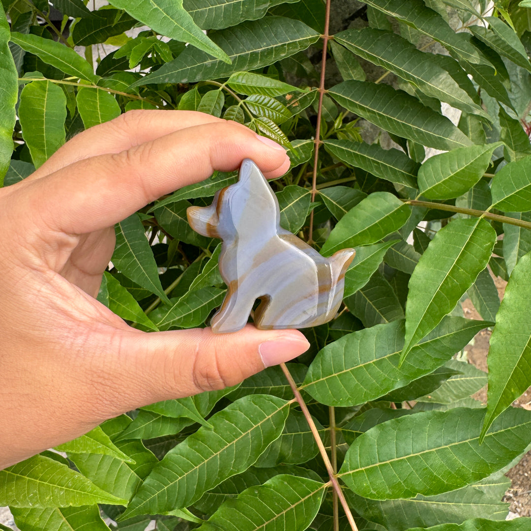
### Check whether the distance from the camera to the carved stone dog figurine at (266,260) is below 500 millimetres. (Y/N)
Y.

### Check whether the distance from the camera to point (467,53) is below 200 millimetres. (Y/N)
N.

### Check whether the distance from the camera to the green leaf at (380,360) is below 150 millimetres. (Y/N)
N.

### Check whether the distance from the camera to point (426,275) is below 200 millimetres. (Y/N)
N.

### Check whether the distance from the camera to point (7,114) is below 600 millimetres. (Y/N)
Y.

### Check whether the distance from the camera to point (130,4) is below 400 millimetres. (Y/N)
Y.

